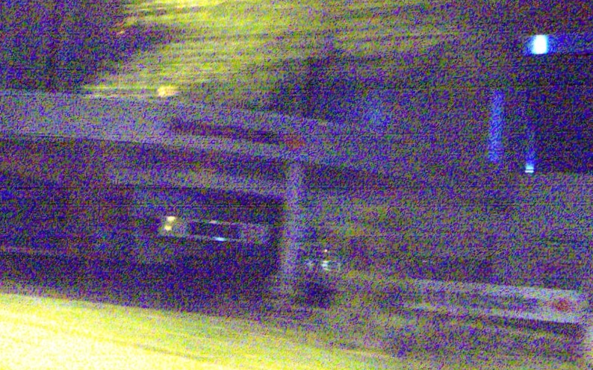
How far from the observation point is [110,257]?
37.6 meters

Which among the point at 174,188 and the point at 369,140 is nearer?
the point at 369,140

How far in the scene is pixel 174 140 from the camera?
80.7 ft

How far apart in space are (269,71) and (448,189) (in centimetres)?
94

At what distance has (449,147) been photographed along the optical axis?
9.77 feet

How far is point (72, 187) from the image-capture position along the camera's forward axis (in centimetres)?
3456

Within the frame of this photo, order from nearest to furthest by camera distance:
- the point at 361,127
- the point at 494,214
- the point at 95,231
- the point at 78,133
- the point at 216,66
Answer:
the point at 216,66 → the point at 78,133 → the point at 361,127 → the point at 95,231 → the point at 494,214

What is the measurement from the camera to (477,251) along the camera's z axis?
9.72 feet

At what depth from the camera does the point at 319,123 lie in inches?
1037

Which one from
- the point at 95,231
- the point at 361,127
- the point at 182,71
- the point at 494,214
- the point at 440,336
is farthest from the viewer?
the point at 494,214

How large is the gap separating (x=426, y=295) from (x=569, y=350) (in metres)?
18.8

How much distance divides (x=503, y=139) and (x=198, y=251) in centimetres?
2134

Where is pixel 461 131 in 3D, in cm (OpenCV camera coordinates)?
(62, -19, 297)

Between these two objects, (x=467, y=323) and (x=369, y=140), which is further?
(x=369, y=140)

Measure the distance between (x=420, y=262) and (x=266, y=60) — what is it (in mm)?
1131

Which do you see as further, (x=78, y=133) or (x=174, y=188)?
(x=174, y=188)

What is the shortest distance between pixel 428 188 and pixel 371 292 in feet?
26.8

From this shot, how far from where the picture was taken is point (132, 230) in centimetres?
3979

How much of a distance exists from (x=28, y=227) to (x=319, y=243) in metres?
16.4

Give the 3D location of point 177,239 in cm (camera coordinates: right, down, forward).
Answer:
(-736, 317, 4462)

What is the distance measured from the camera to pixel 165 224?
40.0 m

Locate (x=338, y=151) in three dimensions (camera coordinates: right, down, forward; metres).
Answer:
(1.41, -1.08, 26.63)

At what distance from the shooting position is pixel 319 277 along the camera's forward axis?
41.3 m
